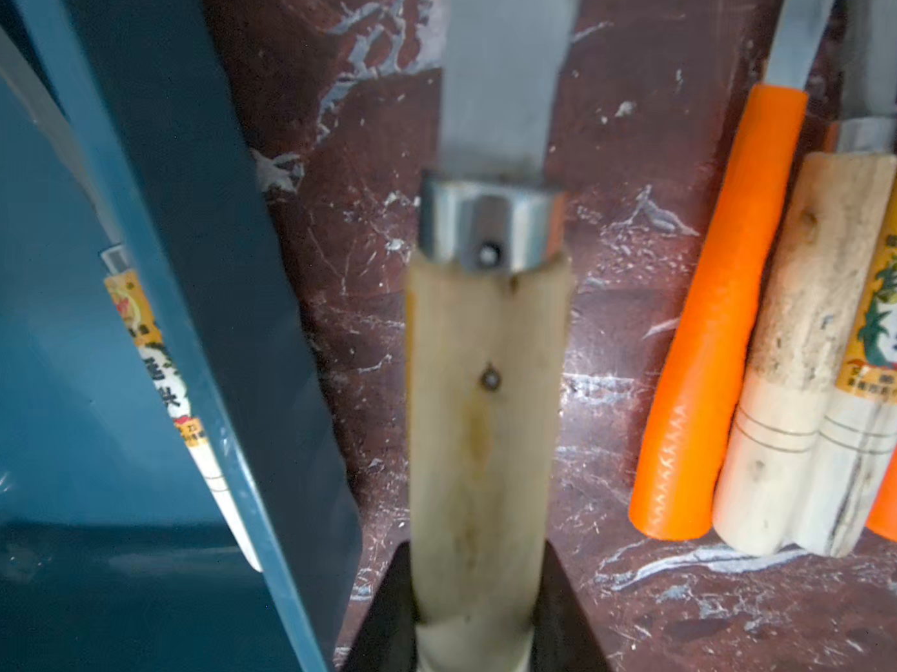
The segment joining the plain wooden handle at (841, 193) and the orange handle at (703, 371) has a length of 59mm.
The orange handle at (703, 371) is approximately 21mm in width.
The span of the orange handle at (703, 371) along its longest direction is 143mm.
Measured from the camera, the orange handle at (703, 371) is 142mm away.
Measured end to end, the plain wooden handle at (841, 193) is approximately 125mm.
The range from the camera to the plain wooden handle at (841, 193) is 117mm.
